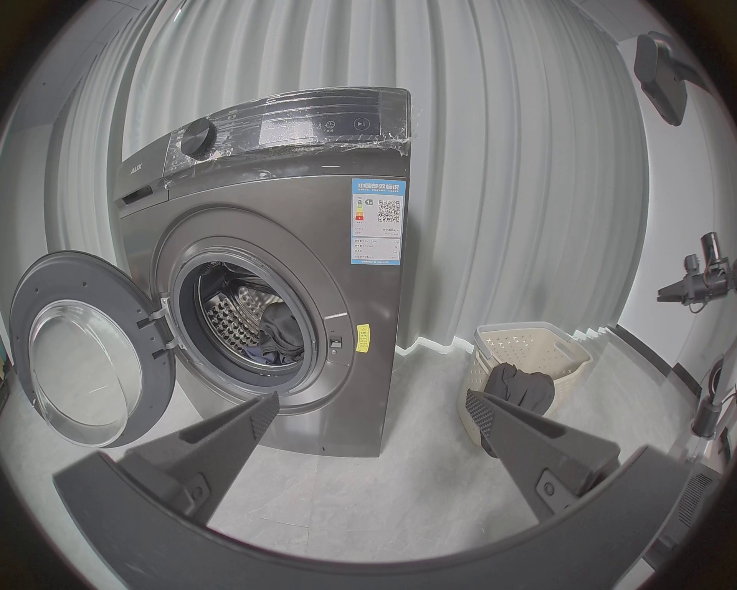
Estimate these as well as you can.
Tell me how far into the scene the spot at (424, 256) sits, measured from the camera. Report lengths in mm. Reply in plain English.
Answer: The spot at (424, 256) sits 845 millimetres from the camera.
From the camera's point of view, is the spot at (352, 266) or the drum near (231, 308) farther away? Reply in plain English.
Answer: Of the two, the drum near (231, 308) and the spot at (352, 266), the farther is the drum near (231, 308).
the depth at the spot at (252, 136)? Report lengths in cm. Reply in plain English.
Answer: The spot at (252, 136) lies at roughly 19.3 centimetres from the camera.
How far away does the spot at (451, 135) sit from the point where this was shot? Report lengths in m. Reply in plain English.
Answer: The distance between the lens and the spot at (451, 135) is 0.673 metres.
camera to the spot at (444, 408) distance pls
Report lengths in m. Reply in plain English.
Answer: The spot at (444, 408) appears at a camera distance of 0.687 metres.
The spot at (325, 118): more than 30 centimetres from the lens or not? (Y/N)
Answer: N
